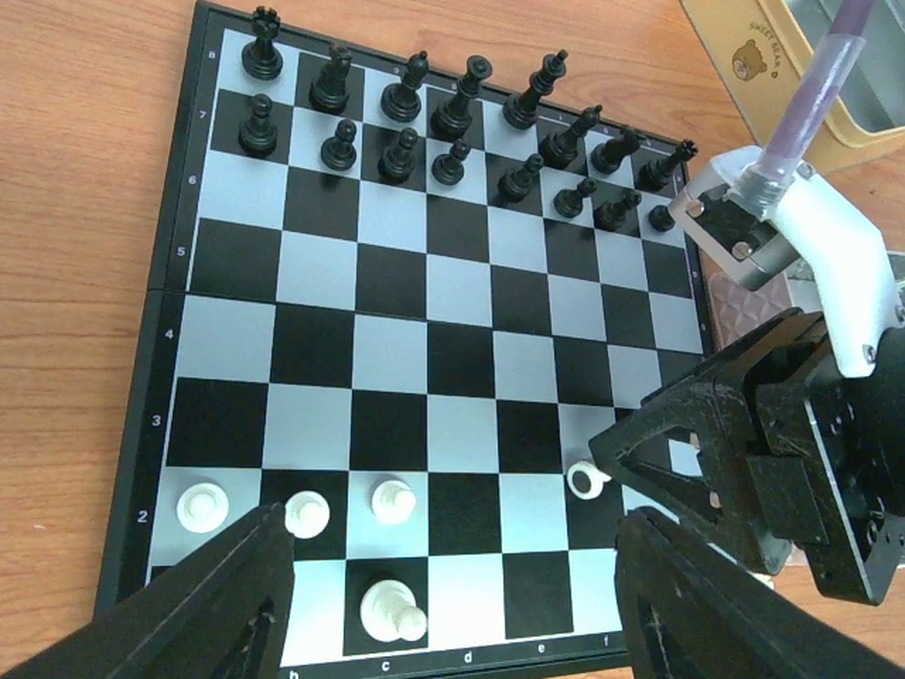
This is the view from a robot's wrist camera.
The TCP must translate sideways to align with the board seen at (354, 331), by 4.1 centimeters left.
